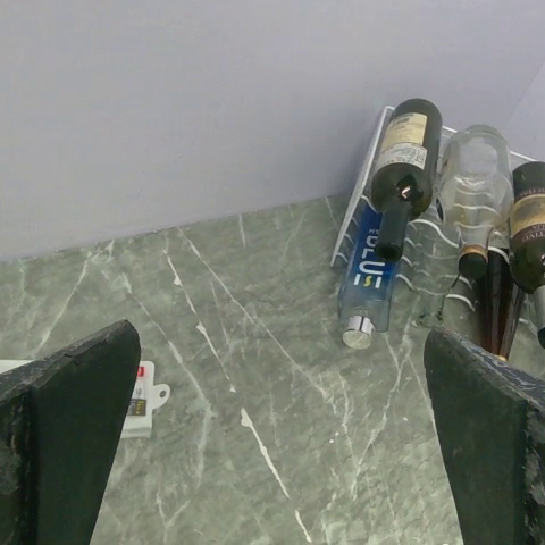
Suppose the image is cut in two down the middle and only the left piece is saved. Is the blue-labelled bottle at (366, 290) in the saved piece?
No
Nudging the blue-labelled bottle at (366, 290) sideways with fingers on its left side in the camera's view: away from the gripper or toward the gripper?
Away from the gripper
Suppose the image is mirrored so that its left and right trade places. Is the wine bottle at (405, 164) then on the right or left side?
Left
